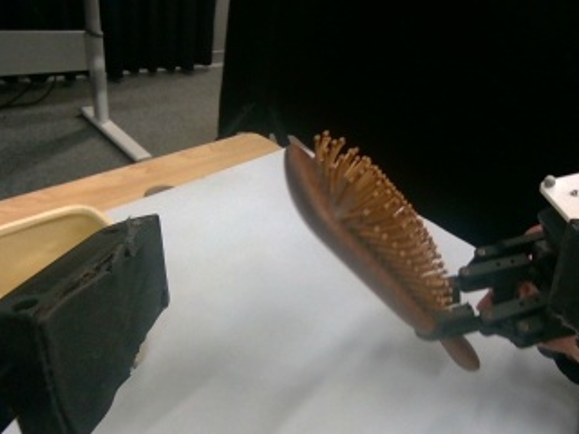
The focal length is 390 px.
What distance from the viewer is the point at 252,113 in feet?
5.196

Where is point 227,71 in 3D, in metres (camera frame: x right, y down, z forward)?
(-0.233, -0.553, 1.513)

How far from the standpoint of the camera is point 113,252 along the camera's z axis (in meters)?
0.076

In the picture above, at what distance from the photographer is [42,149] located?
1594 millimetres

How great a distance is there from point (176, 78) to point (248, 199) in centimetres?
211.5

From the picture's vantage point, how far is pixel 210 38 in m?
2.444

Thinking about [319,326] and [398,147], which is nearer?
[319,326]

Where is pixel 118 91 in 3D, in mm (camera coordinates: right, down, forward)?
(-881, -652, 2109)

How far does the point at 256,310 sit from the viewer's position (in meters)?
0.380

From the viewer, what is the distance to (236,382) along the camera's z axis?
0.319 meters

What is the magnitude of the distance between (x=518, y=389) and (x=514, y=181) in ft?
2.835

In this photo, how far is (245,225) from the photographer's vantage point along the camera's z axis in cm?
47.9

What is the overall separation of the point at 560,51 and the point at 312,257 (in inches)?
35.49

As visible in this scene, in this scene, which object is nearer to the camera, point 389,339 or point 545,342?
point 545,342

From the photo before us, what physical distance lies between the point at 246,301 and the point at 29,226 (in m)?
0.190

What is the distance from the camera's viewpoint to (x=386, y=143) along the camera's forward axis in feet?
4.378

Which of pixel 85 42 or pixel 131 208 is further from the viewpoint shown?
pixel 85 42

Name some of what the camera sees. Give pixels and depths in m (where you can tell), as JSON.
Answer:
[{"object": "cup", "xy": [24, 248], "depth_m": 0.276}, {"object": "brush", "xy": [364, 225]}]
